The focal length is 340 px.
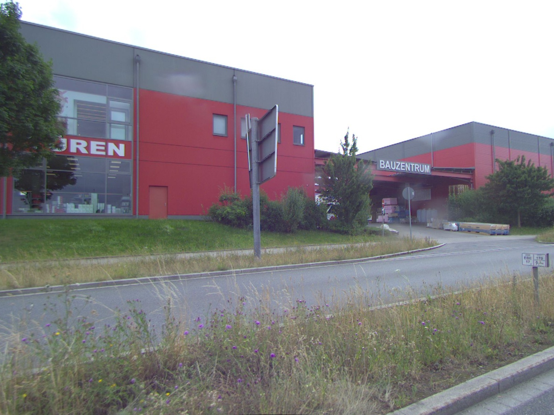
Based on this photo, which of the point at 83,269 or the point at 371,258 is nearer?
the point at 83,269

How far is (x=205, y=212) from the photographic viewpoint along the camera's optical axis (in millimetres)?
21773

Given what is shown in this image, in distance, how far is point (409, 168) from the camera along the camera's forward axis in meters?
34.0

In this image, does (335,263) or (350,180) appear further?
(350,180)

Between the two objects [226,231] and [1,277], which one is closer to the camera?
[1,277]

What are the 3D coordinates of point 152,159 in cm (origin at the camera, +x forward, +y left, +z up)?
(2239, 820, 305)

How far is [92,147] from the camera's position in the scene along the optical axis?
20850mm

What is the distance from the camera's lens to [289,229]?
21.0m

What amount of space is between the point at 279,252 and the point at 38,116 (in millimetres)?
10516

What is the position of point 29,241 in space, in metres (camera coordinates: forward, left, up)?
(13.98, 10.16, -1.34)

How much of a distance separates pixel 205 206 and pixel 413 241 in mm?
12538

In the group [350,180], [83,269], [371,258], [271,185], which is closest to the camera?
[83,269]

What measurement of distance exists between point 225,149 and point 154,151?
498 cm

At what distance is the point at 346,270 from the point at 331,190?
46.0 ft

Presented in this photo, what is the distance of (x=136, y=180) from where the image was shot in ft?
71.7

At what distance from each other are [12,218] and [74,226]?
333cm

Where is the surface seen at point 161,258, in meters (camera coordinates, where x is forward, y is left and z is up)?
(11.05, 3.76, -1.61)

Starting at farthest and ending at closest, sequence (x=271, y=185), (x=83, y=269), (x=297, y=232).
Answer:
(x=271, y=185) > (x=297, y=232) > (x=83, y=269)

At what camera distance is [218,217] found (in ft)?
72.3

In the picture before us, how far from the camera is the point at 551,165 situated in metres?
47.2

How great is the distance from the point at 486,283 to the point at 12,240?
54.0 ft

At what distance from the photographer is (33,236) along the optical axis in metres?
14.7

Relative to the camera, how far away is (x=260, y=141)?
12398 mm
